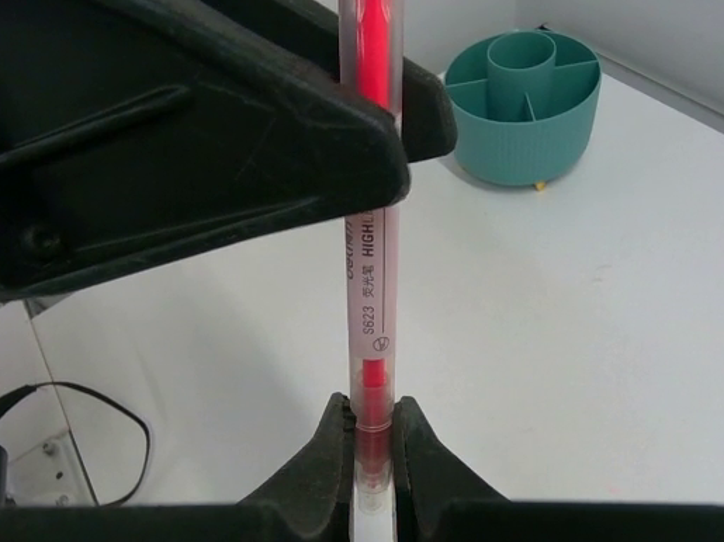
**Forward gap along the gripper's axis between gripper tips and the round teal plastic organiser cup at (523,89)?**
~41.4 cm.

**Relative to my fingertips, how far to the side is the round teal plastic organiser cup at (523,89)?**
13.5 cm to the right.

